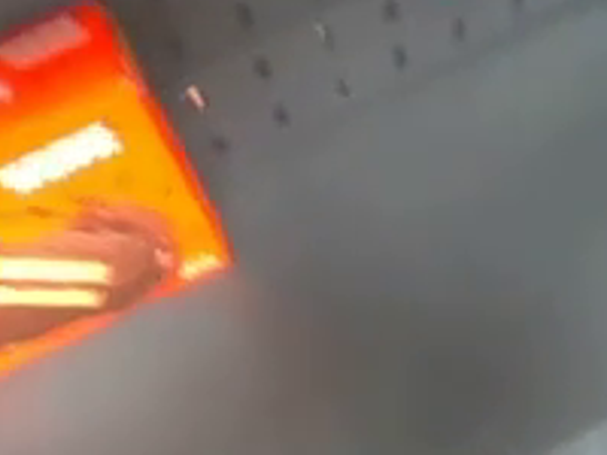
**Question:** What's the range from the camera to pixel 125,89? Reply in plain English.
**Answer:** The z-distance from the camera to pixel 125,89 is 27.7 centimetres.

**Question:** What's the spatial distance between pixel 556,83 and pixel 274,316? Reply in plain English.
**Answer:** A string stretched from pixel 556,83 to pixel 274,316 would measure 13.8 centimetres.

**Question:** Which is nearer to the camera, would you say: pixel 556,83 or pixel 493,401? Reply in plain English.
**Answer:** Of pixel 556,83 and pixel 493,401, the shallower in depth is pixel 493,401.

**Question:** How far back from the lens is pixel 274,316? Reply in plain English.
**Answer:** Seen from the camera, pixel 274,316 lies at a depth of 34.2 centimetres.

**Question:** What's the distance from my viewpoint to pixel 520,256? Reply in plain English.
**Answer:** The distance from the camera to pixel 520,256 is 33.6 centimetres.

